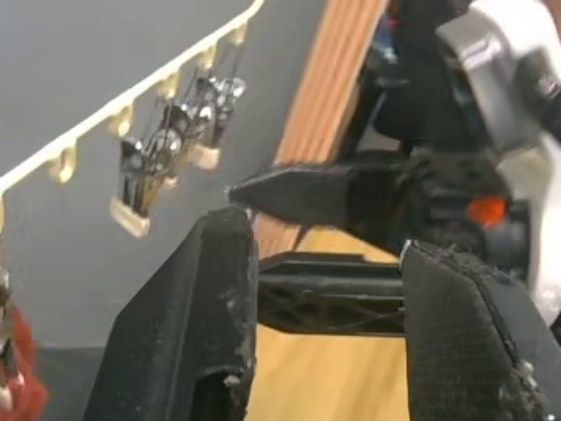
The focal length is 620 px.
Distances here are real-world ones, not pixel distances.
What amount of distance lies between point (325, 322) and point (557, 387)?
96 mm

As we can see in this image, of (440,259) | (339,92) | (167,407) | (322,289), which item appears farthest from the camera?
(339,92)

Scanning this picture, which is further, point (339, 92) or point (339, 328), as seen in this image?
point (339, 92)

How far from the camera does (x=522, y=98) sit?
0.588ft

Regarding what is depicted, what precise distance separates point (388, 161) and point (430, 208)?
0.034 metres

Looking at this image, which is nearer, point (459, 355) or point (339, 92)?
point (459, 355)

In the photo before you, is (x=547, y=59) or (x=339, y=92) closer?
(x=547, y=59)

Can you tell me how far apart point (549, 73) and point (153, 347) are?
151mm

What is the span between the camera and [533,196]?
0.195 meters

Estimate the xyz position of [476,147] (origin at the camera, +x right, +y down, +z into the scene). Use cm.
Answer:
(6.3, -2.0, 19.8)

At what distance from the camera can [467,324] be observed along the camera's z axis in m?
0.077

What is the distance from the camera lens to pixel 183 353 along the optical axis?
6.5cm

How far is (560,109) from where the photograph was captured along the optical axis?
17.3cm

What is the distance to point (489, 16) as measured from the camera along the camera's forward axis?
179 mm

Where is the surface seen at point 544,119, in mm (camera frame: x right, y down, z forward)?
(77, -26, 178)

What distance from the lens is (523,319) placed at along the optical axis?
74 millimetres

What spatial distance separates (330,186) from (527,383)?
0.573 ft

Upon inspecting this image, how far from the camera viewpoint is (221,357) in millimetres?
66

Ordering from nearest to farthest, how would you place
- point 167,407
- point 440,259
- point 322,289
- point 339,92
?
1. point 167,407
2. point 440,259
3. point 322,289
4. point 339,92

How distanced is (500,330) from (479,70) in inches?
4.79

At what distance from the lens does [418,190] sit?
216mm

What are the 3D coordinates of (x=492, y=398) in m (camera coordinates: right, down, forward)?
(0.023, 0.021, 0.067)

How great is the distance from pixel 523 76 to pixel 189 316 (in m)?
0.143
